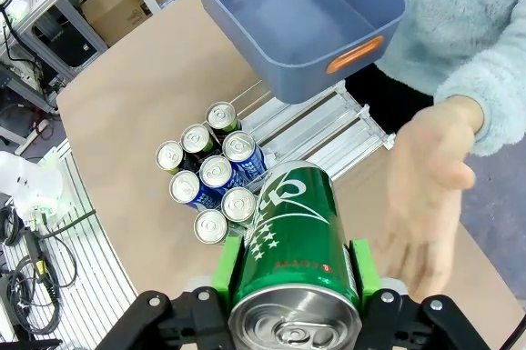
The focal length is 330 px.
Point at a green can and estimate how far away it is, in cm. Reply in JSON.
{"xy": [296, 253], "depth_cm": 11.2}
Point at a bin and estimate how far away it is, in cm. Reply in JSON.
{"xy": [296, 7], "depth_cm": 45.3}
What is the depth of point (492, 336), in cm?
49.5
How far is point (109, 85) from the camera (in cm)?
74.8
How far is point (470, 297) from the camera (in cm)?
52.5
